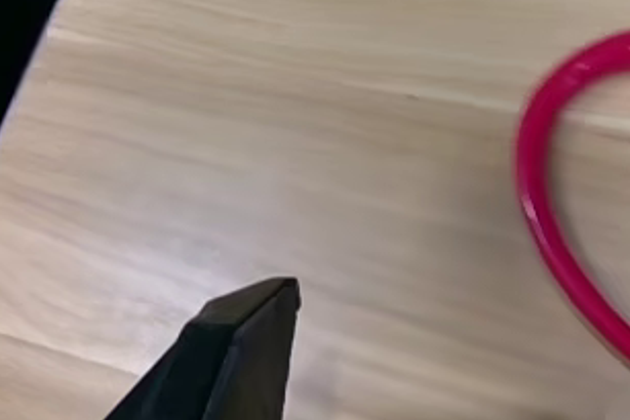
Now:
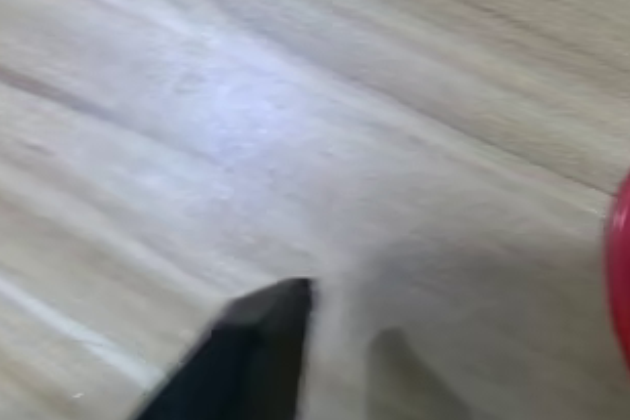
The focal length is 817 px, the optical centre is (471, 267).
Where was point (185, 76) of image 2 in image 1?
out of view
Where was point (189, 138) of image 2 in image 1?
out of view
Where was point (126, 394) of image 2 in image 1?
out of view
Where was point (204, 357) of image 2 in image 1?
on the gripper
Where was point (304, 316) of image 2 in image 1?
on the gripper
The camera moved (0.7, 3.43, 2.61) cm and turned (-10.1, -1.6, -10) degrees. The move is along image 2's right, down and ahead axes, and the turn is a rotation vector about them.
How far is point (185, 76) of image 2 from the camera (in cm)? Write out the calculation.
In image 1: out of view, so can't triangulate
Estimated depth ≈ 15.5 cm
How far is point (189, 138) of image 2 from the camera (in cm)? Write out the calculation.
In image 1: out of view, so can't triangulate
Estimated depth ≈ 15.2 cm
